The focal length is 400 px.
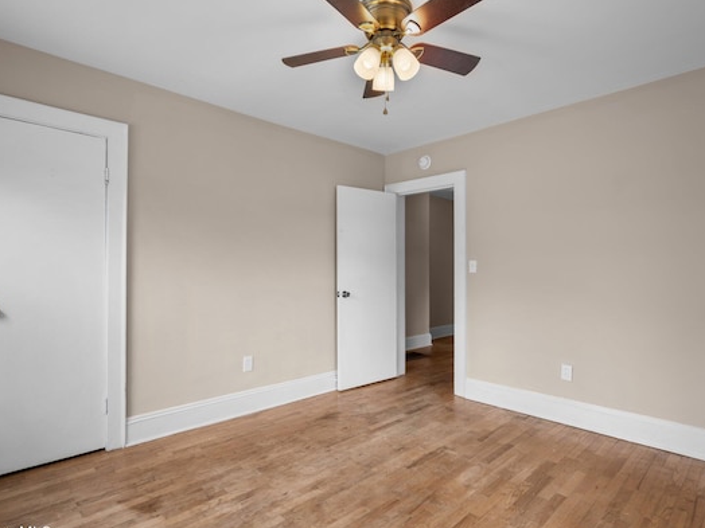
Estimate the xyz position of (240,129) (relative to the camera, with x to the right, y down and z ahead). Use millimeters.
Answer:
(-938, -1123, 3375)

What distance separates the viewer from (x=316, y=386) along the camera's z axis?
12.5 ft

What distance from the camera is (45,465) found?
8.09 feet

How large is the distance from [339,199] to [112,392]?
8.16 ft

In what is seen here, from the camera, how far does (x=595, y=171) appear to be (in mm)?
3019

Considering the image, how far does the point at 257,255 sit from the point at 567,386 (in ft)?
9.03

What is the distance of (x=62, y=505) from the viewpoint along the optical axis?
6.74ft

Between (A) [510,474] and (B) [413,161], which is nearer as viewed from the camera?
(A) [510,474]

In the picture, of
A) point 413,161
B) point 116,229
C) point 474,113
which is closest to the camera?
point 116,229

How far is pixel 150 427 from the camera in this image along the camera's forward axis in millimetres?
2838

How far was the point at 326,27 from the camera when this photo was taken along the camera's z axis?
2.21m

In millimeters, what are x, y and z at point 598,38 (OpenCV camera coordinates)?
(1395, -1282, 2265)

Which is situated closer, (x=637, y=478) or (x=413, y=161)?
(x=637, y=478)

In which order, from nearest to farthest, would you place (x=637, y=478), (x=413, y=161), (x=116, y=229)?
(x=637, y=478) < (x=116, y=229) < (x=413, y=161)

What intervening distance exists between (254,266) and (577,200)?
2.68 metres

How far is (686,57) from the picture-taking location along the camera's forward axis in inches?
96.5

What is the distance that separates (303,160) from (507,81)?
1.88 metres

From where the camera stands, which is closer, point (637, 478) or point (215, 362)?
point (637, 478)

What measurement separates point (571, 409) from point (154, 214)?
11.4 ft

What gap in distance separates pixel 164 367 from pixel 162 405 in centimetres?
27

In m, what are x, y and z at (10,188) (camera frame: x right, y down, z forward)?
(-1.99, -0.44, 2.37)

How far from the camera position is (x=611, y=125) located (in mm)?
2940

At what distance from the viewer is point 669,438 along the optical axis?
8.59ft
